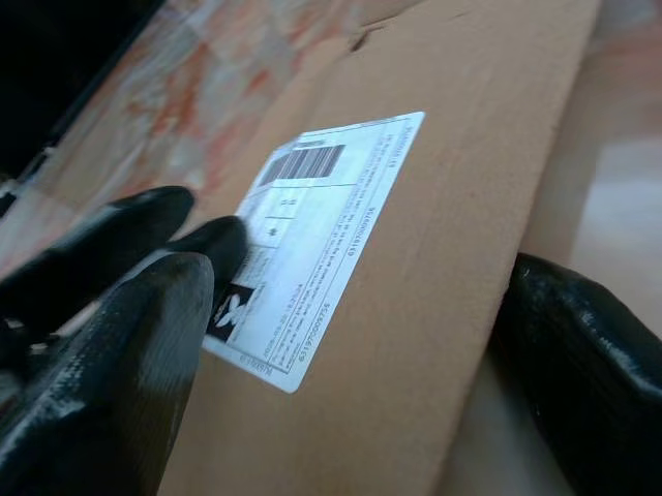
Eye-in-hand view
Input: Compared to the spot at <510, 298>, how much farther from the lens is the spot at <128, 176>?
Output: 30.1 cm
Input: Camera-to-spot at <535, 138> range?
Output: 9.4 cm
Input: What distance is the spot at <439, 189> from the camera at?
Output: 10.7 cm
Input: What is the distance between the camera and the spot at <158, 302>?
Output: 7.2 cm
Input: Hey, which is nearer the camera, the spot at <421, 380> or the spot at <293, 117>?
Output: The spot at <421, 380>
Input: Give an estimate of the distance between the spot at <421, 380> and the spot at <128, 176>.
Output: 37.4 cm
